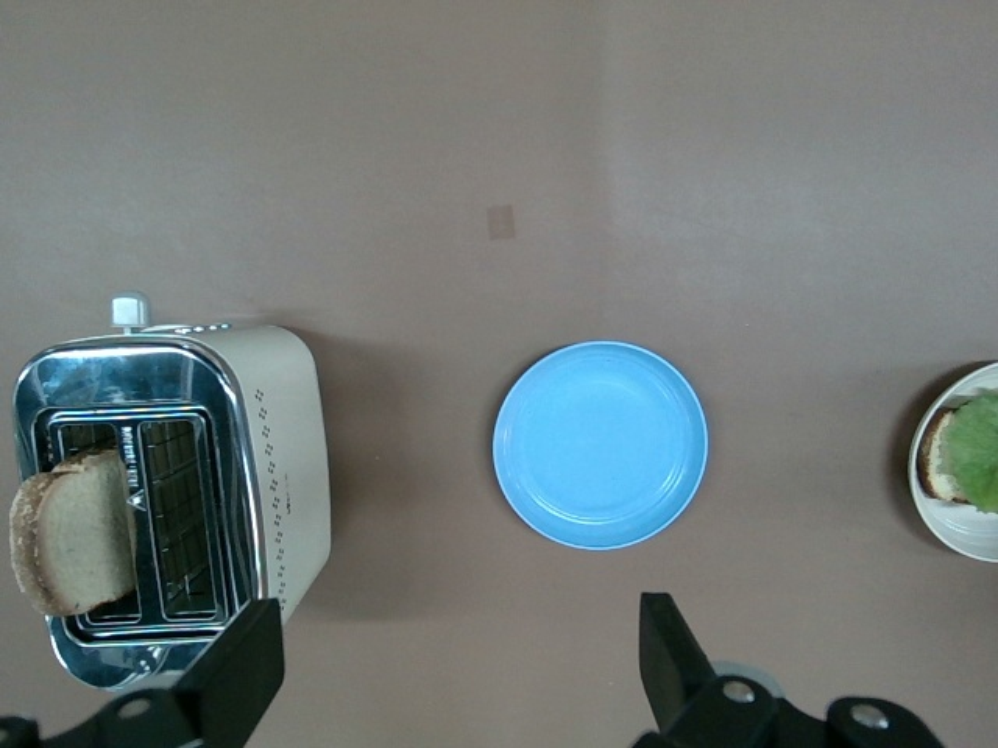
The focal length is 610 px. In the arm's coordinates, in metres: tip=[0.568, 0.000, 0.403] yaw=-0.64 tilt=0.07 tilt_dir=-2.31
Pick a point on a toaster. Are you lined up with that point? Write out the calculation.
Toaster: at (172, 499)
Spot straight below the gripper: (496, 379)
Gap right in the image ~ -0.223 m
Gap up in the image ~ -0.055 m
Image right, in the arm's axes = (cos(yaw), sin(yaw)) = (cos(-0.64), sin(-0.64)) = (0.802, -0.597)
Image up, in the arm's axes = (-sin(yaw), cos(yaw)) = (0.597, 0.802)
Move = gap right * image right + gap up * image up = -0.223 * (0.802, -0.597) + (-0.055) * (0.597, 0.802) = (-0.212, 0.089) m
Goal = tip + move = (0.568, 0.000) + (-0.212, 0.089) = (0.356, 0.089) m
Distance to move = sqrt((-0.212)**2 + 0.089**2) = 0.230 m
Lined up (within 0.02 m)? 0.230 >= 0.02, so no
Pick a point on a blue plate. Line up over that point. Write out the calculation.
Blue plate: at (601, 444)
Spot straight below the gripper: (496, 379)
Gap right in the image ~ 0.098 m
Gap up in the image ~ -0.063 m
Image right, in the arm's axes = (cos(yaw), sin(yaw)) = (cos(-0.64), sin(-0.64)) = (0.802, -0.597)
Image up, in the arm's axes = (-sin(yaw), cos(yaw)) = (0.597, 0.802)
Move = gap right * image right + gap up * image up = 0.098 * (0.802, -0.597) + (-0.063) * (0.597, 0.802) = (0.041, -0.109) m
Goal = tip + move = (0.568, 0.000) + (0.041, -0.109) = (0.609, -0.109) m
Distance to move = sqrt(0.041**2 + (-0.109)**2) = 0.116 m
Lined up already (within 0.02 m)? 0.116 >= 0.02, so no
